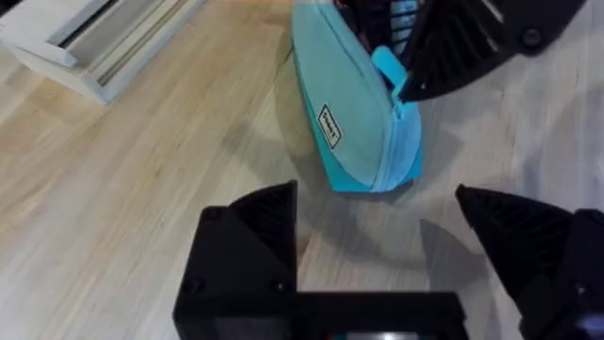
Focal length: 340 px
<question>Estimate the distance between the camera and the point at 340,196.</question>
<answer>286 millimeters</answer>
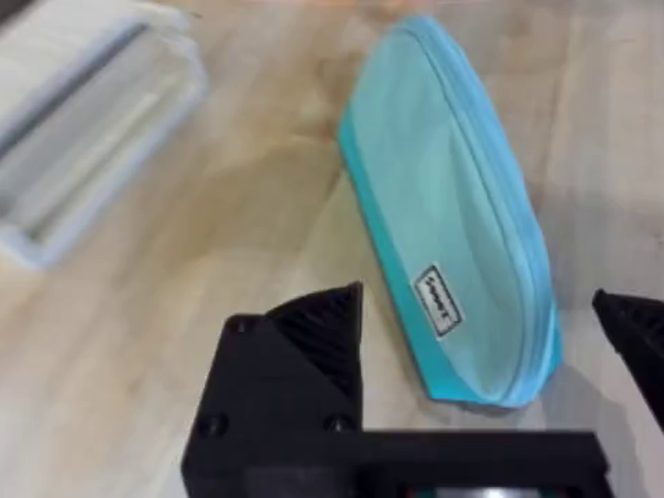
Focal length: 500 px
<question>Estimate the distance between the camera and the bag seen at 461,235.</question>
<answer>227 millimeters</answer>
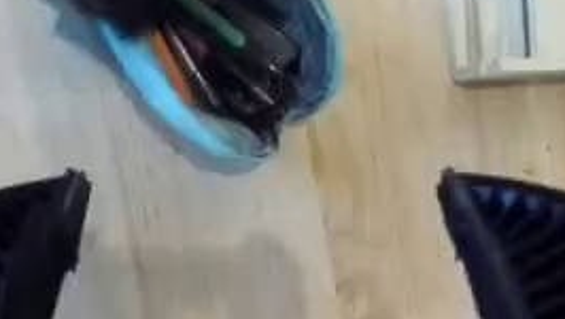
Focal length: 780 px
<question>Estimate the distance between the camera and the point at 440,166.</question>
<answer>587 millimeters</answer>
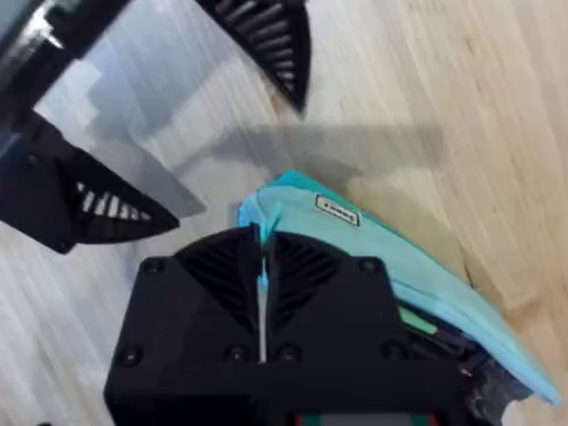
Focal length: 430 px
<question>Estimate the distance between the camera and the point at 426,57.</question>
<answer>316 millimeters</answer>
